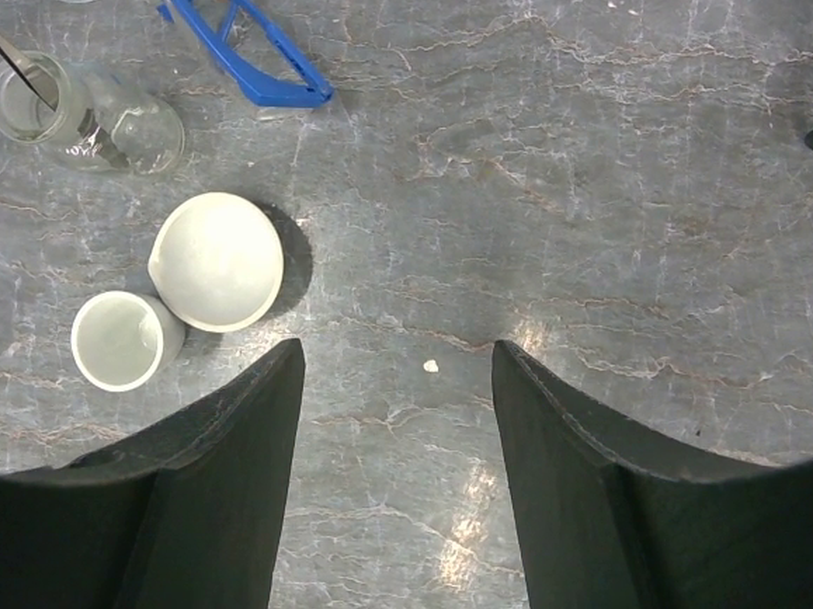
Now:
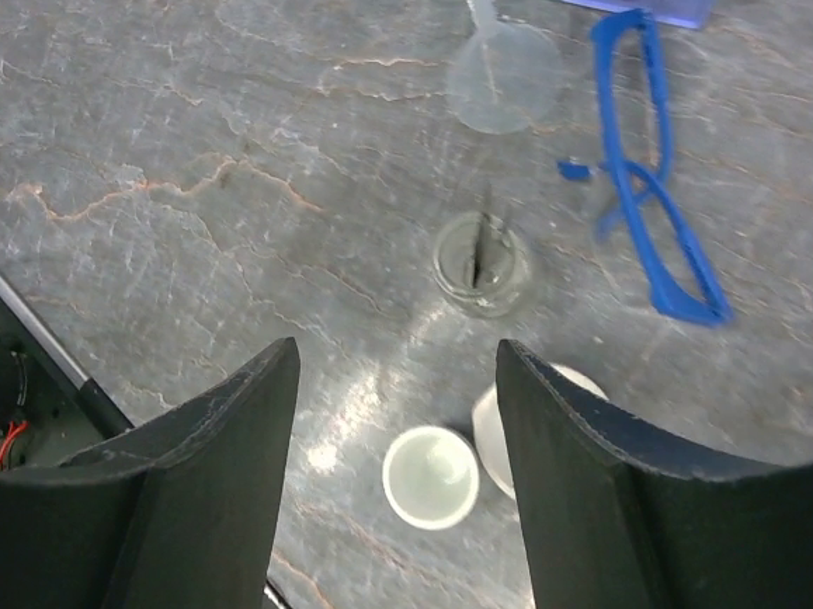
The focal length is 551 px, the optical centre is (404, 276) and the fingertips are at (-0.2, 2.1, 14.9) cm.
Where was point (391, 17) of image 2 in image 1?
out of view
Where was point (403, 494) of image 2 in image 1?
[96, 365]
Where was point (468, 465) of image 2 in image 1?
[154, 323]
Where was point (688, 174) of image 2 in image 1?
out of view
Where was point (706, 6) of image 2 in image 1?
out of view
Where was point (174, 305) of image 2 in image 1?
out of view
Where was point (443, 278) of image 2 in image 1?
[4, 127]
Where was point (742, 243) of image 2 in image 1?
[339, 29]
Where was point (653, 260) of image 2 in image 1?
[231, 57]
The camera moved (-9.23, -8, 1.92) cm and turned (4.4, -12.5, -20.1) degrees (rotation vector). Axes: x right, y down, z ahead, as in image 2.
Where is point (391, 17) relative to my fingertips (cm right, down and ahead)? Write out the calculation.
Match in image 1: out of view, so can't triangulate
Depth by eye ~ 32.8 cm
Right of the camera = (x - centre x) * depth / focal length = (391 - 404) * 32.8 / 551 = -0.8 cm
Down from the camera = (y - centre y) * depth / focal length = (17 - 276) * 32.8 / 551 = -15.4 cm
From the fingertips = (right, down, depth) - fingertips = (-0.8, -15.4, 32.8) - (-0.2, 2.1, 14.9) = (-0.6, -17.5, 17.9) cm
Between the fingers? no
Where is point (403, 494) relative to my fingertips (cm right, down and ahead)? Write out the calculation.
Match in image 1: (96, 365)
Lens distortion: small
Corrected for the turn = (96, 365) rotated by (-4.4, 12.5, 20.1) degrees = (218, 315)
Disparity in x = 218 - 403 = -185 px
Pixels from centre = 218 - 404 = -186 px
Depth = (focal length * move right - pixels from centre * move ahead) / disparity = (551 * (-9.23) - (-186) * 1.92) / (-185) = (-5085.73 - (-357.12)) / (-185) = -4728.61 / (-185) = 25.6 cm
Right of the camera = (x - centre x) * depth / focal length = (403 - 404) * 25.6 / 551 = 0.0 cm
Down from the camera = (y - centre y) * depth / focal length = (494 - 276) * 25.6 / 551 = 10.1 cm
From the fingertips = (right, down, depth) - fingertips = (0.0, 10.1, 25.6) - (-0.2, 2.1, 14.9) = (0.2, 8.0, 10.7) cm
Between the fingers? no
